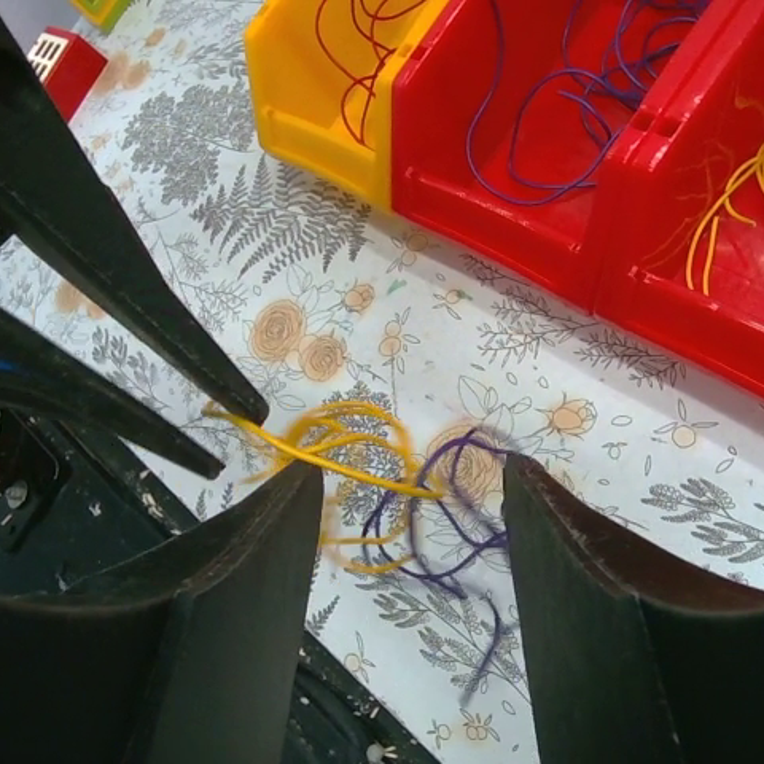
the yellow bin @ (x=323, y=102) lateral side relative to the gripper: left
gripper approach distance the yellow bin @ (x=323, y=102): 301 millimeters
